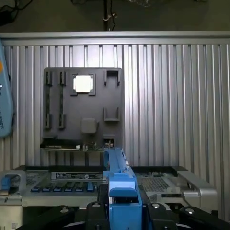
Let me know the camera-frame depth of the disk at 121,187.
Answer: around 10.6 centimetres
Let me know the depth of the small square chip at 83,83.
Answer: around 47.3 centimetres
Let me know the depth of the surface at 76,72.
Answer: around 48.5 centimetres
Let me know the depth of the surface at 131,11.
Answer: around 135.2 centimetres
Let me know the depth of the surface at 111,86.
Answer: around 48.9 centimetres
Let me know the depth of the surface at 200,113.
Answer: around 50.6 centimetres
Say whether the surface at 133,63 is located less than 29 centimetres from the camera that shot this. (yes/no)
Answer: no
